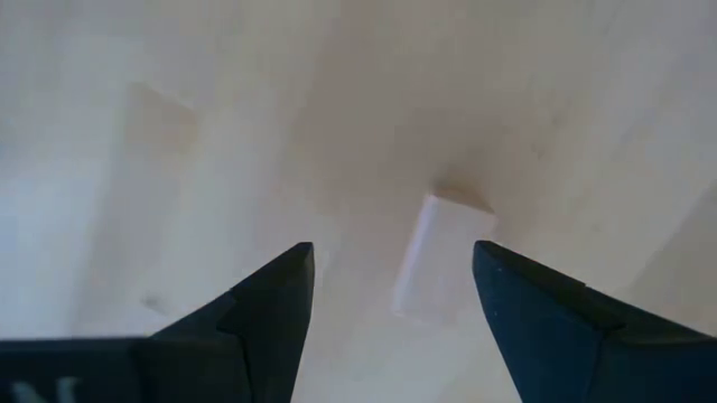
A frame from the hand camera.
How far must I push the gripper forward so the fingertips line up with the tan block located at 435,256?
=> About 54 mm.
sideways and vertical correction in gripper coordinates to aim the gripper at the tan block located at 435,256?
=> 25 mm right and 28 mm down.
